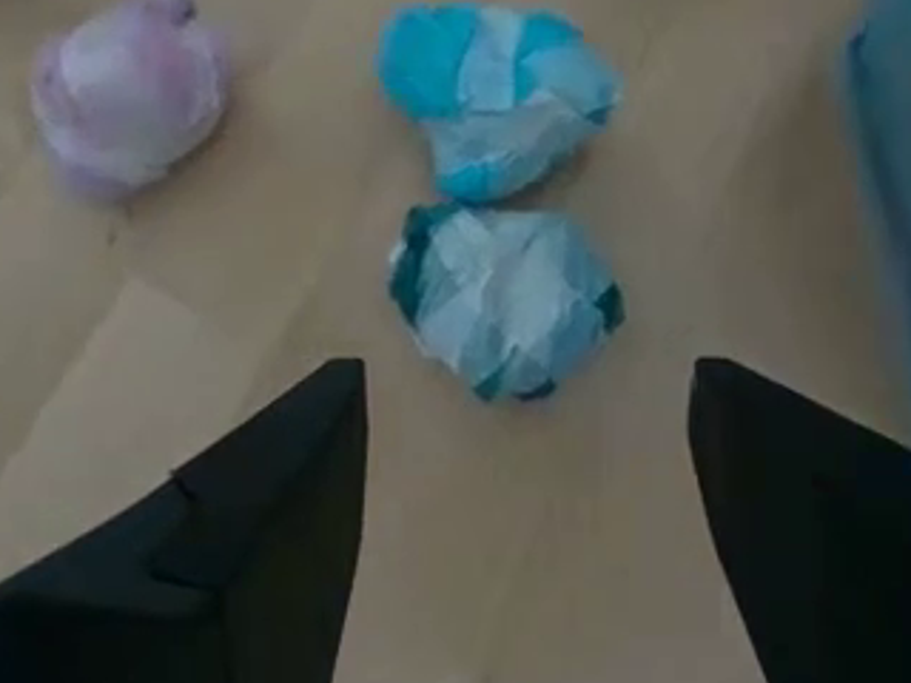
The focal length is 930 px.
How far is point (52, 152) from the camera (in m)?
0.233
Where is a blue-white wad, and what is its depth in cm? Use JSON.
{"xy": [505, 297], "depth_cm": 21.1}
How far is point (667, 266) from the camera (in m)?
0.240
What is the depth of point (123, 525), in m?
0.067
